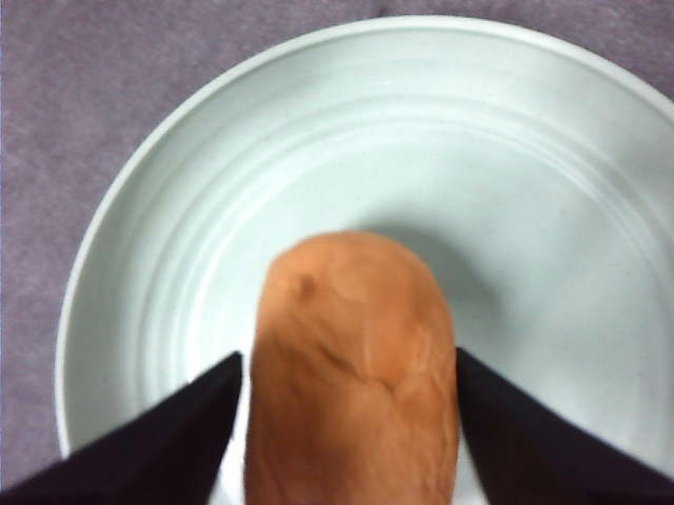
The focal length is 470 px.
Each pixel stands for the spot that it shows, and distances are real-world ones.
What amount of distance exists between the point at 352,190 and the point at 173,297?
2.65 inches

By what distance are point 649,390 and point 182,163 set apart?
0.148 m

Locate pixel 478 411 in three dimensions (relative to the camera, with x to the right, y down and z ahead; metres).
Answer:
(0.029, 0.035, 0.104)

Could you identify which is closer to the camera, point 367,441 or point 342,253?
point 367,441

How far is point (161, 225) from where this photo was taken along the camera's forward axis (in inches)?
5.92

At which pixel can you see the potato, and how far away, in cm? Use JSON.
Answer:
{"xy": [354, 369], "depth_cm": 10.0}

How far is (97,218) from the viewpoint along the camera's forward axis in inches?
5.60

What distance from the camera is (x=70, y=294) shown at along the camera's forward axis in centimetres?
14.4

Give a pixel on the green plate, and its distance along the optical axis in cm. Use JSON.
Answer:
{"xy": [506, 189], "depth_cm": 13.9}

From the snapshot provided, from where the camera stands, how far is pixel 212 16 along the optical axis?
0.168m

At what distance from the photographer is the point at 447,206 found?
0.142 m

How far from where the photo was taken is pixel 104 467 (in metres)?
0.073

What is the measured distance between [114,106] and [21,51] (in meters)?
0.048

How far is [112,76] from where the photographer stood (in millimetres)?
174

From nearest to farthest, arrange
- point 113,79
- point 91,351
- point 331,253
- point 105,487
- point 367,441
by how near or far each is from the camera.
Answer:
point 105,487, point 367,441, point 331,253, point 91,351, point 113,79

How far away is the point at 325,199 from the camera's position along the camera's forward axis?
0.486 feet

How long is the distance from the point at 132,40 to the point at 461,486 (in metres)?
0.186

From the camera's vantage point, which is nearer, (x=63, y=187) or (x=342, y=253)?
(x=342, y=253)

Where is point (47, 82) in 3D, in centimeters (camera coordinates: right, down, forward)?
(-11.2, -6.3, 17.9)
